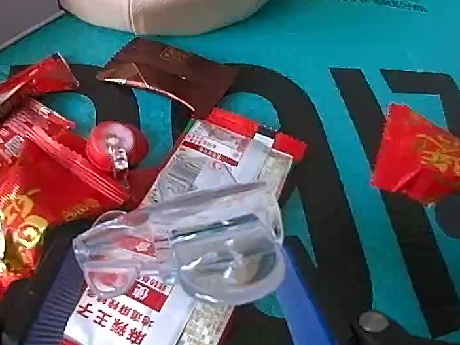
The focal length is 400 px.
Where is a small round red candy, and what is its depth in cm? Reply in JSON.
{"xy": [118, 148], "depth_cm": 16.0}
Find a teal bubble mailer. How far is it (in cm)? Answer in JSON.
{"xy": [422, 40], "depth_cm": 28.0}
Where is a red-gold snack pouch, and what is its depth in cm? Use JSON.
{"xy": [29, 217], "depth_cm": 12.9}
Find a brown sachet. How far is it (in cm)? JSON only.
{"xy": [167, 79], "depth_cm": 21.2}
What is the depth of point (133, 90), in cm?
22.0
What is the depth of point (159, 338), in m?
0.129
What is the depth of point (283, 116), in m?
0.213
